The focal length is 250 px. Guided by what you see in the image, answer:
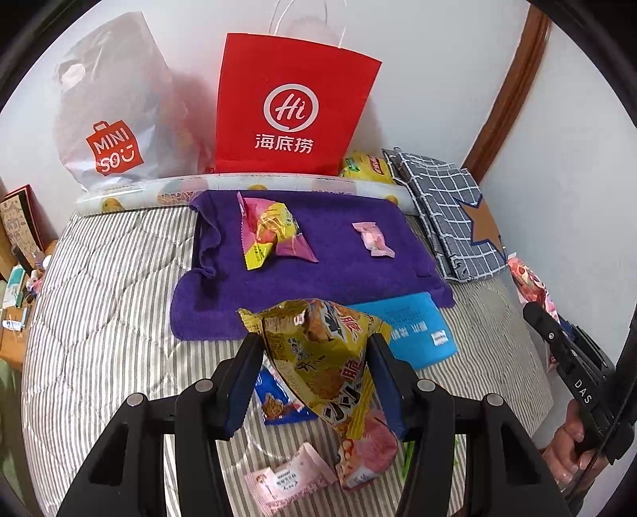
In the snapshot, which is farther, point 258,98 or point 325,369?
point 258,98

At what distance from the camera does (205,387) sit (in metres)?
0.071

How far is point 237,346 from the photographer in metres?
0.242

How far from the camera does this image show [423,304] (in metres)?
0.262

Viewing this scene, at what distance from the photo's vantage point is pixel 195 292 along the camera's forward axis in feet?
0.737

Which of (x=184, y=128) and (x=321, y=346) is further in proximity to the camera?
(x=184, y=128)

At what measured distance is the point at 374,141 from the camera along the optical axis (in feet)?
1.659

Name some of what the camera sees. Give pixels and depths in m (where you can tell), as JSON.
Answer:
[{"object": "white plastic bag", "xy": [112, 119]}, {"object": "small pink candy", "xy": [374, 241], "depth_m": 0.360}, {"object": "yellow-pink snack", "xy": [271, 231], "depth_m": 0.281}, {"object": "purple towel", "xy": [339, 247], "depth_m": 0.360}, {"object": "yellow chip bag", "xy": [366, 167], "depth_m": 0.476}, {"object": "red paper bag", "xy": [291, 107], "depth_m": 0.308}]

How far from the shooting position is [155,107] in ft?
0.720

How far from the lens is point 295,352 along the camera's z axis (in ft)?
0.309

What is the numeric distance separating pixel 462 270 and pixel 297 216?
0.295 m

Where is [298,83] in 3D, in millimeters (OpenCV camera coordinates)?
(-23, -282, 274)

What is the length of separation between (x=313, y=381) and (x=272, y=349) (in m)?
0.023

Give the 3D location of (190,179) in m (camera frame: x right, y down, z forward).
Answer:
(-0.186, -0.145, 0.313)

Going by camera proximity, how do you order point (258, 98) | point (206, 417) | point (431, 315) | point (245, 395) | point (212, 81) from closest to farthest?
point (206, 417) → point (245, 395) → point (431, 315) → point (258, 98) → point (212, 81)

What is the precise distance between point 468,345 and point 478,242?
257mm

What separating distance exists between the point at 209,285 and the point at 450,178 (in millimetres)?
575

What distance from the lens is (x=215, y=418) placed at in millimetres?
62
